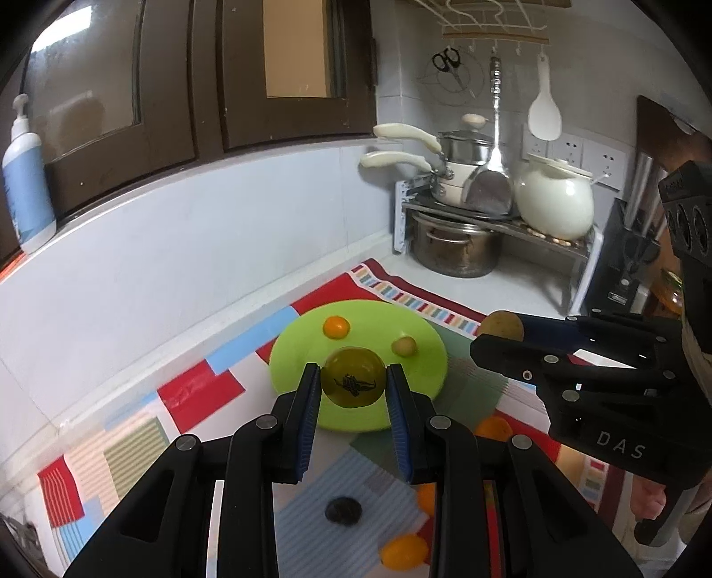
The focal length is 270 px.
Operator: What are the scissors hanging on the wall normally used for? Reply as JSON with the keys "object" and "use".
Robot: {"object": "scissors", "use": "cutting things"}
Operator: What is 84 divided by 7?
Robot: It is 12
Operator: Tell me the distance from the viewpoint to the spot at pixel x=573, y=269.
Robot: Approx. 462 millimetres.
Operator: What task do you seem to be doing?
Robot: Moving round fruit or vegetables onto a plate
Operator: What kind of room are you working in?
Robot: You are working in a kitchen, at a counter with a colorful patterned covering.
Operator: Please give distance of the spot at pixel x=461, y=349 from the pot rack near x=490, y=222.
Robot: Approx. 230 millimetres.
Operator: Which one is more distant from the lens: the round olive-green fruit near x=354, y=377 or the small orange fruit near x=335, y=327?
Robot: The small orange fruit.
